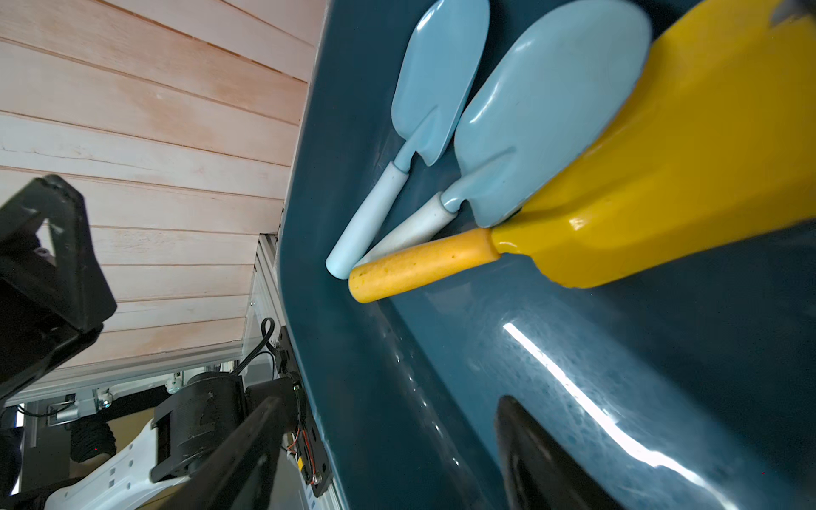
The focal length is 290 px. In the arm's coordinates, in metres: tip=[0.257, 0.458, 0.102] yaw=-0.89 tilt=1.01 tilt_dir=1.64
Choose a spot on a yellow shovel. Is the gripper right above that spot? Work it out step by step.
Yellow shovel: at (695, 176)
Where the gripper would land: (525, 362)
Offset right in the picture ~ 0.066 m
Offset up in the picture ~ 0.072 m
Picture right, in the arm's axes = (cos(yaw), sin(yaw)) = (cos(-0.89), sin(-0.89)) = (0.629, -0.777)
Picture up, in the arm's axes = (-sin(yaw), cos(yaw)) = (0.777, 0.629)
Move = offset right * picture right + offset up * picture up = 0.066 * (0.629, -0.777) + 0.072 * (0.777, 0.629) = (0.097, -0.006) m
Target = tip + move = (0.257, 0.458) + (0.097, -0.006) = (0.354, 0.452) m
Length of the move = sqrt(0.097**2 + (-0.006)**2) = 0.097 m
Lined up (within 0.02 m)? 0.097 >= 0.02, so no
